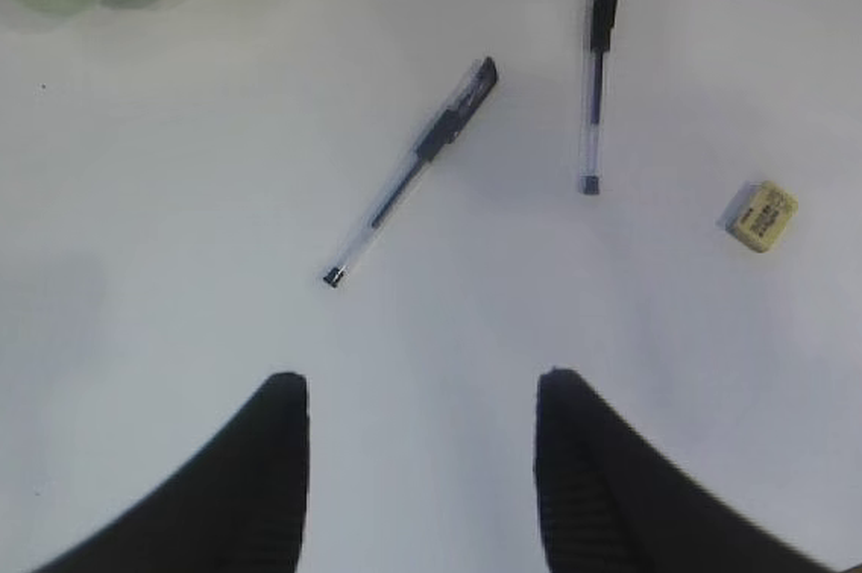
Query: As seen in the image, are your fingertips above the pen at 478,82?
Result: No.
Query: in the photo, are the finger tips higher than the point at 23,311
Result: No.
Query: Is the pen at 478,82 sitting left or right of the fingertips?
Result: Right.
